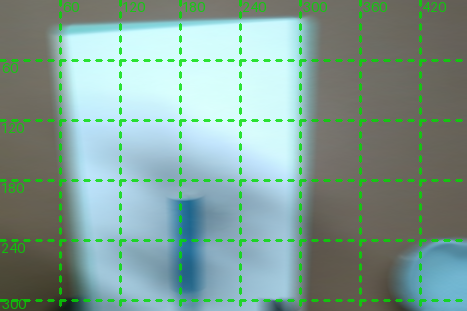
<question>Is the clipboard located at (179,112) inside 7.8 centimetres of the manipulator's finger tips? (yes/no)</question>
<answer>No</answer>
